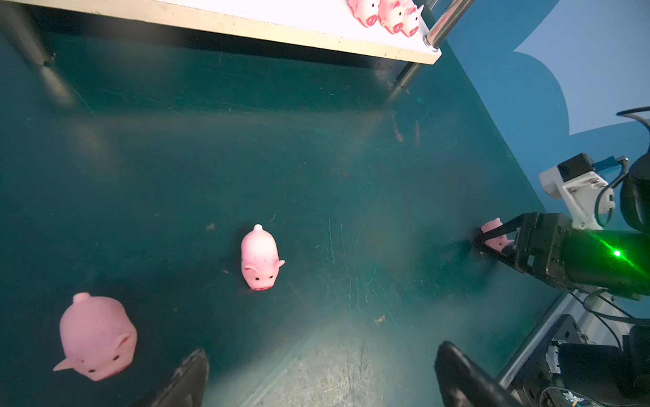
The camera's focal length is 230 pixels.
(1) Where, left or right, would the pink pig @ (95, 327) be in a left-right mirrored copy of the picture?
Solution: right
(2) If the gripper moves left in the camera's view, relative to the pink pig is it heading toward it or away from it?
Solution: toward it
